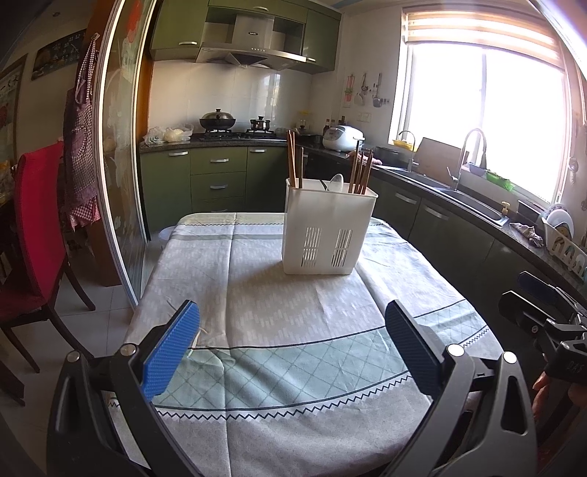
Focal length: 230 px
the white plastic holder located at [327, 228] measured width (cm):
13.9
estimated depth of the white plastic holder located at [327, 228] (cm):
35.4
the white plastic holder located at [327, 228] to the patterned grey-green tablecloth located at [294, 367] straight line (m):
0.213
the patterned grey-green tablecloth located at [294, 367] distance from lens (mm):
240
